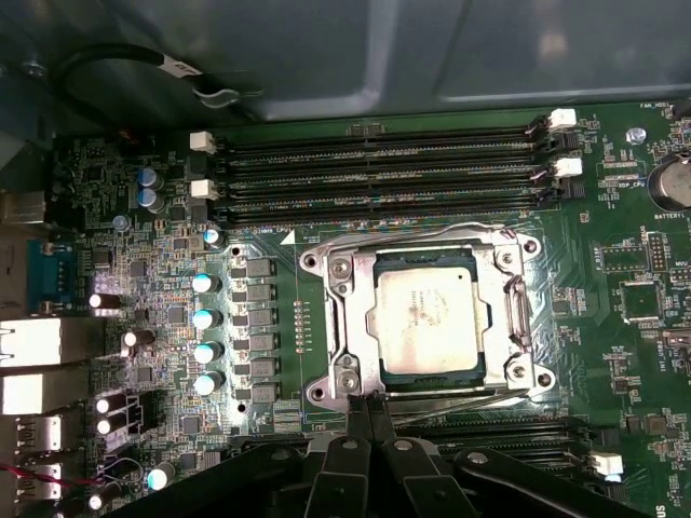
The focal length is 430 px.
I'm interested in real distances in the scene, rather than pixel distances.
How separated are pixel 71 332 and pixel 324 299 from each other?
0.10 metres

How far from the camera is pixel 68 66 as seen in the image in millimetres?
131

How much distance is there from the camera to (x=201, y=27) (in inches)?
5.19

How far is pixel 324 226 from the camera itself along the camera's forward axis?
185 millimetres

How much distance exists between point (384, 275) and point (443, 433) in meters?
0.07

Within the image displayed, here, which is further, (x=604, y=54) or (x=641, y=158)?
(x=641, y=158)

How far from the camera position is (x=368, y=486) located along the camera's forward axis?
89 millimetres

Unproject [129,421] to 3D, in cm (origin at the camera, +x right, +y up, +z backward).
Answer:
(-8.4, -6.1, -16.7)

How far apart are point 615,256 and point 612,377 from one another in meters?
0.05

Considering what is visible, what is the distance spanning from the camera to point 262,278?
0.595ft

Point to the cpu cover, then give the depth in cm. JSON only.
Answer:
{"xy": [516, 324], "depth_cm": 17.3}

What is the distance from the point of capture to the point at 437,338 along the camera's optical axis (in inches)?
6.76

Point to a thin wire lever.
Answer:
(410, 234)

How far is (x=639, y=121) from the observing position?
187 millimetres

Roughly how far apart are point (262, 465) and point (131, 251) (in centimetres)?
12.3

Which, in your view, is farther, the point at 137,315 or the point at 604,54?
the point at 137,315

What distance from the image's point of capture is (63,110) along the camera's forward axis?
161mm

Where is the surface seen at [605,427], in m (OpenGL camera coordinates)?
(0.098, -0.060, -0.158)
